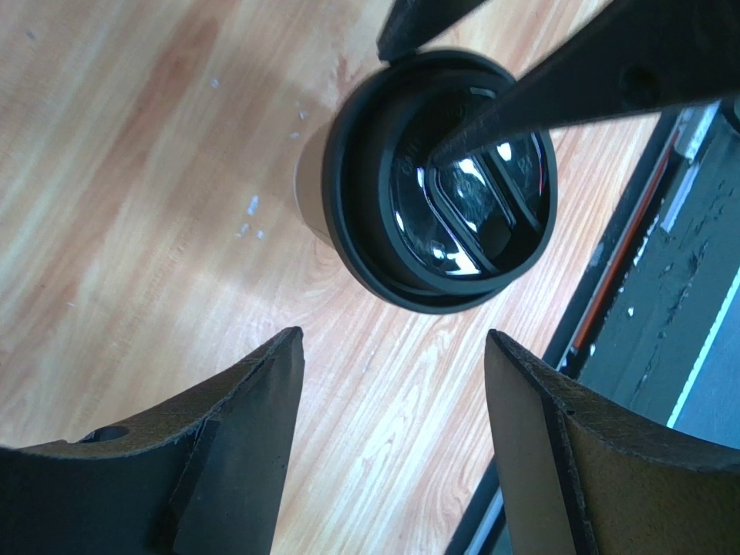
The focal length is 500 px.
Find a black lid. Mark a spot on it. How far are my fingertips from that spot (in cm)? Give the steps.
Where the fingertips would meet: pixel (393, 346), depth ≈ 14.9 cm
Black lid: pixel (441, 230), depth ≈ 16.1 cm
Forward = object depth − fingertip depth = 16.1 − 14.9 = 1.2 cm
Right of the fingertips ≈ 1.5 cm
Down from the fingertips ≈ -3.6 cm
Distance = √(forward² + right² + down²) = √(1.2² + 1.5² + (-3.6)²) = 4.1 cm
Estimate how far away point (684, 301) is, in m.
0.388
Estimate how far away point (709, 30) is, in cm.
7.0
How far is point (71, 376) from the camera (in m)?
0.208
